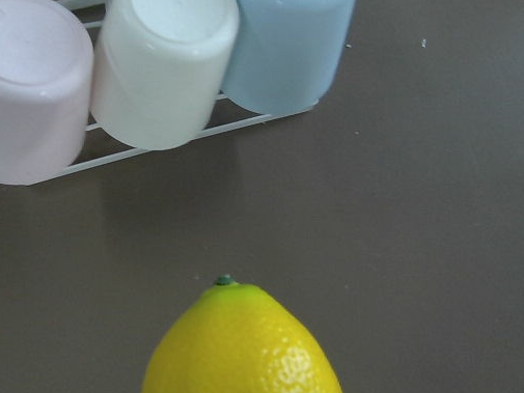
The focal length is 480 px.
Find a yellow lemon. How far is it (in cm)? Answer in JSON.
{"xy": [238, 364], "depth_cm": 12.1}
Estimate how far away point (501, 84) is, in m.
0.394
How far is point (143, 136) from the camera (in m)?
0.265
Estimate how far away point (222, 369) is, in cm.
12.1
